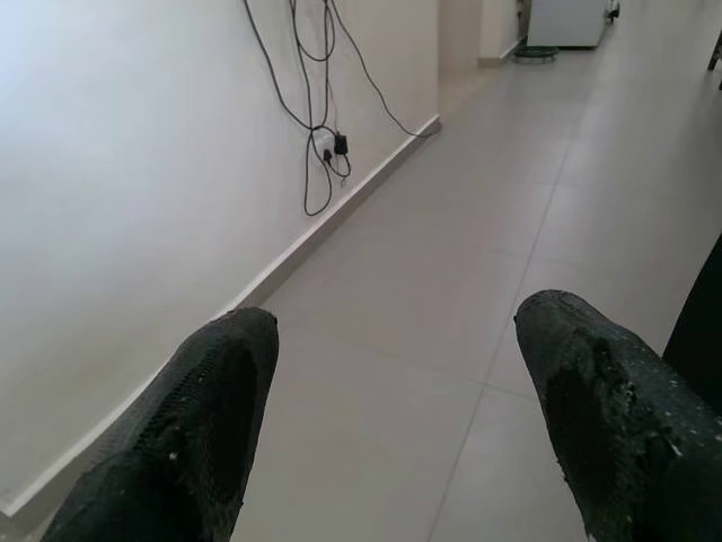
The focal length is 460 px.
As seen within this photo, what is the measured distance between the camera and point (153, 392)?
0.223 feet

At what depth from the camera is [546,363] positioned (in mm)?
87

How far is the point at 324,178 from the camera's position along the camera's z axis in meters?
1.45

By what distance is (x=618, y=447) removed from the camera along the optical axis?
0.07 m

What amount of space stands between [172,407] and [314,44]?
4.401 feet

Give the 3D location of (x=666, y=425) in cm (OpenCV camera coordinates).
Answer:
(4.0, 2.0, 6.0)

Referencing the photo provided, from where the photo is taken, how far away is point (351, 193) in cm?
161.0

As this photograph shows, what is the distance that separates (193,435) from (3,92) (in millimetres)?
842

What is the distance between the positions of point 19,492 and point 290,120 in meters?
1.00

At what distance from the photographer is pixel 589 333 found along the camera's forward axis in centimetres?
7.7

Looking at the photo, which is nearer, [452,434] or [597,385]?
[597,385]

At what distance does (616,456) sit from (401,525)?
2.882 feet

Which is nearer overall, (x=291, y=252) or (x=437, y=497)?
(x=437, y=497)

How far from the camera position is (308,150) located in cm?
134.2

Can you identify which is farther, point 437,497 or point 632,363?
point 437,497

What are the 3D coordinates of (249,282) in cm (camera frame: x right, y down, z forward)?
(-30.9, 3.5, 125.8)

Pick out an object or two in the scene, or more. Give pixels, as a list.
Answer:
- white wall [134, 168]
- dark cables [322, 103]

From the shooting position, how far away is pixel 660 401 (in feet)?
0.21
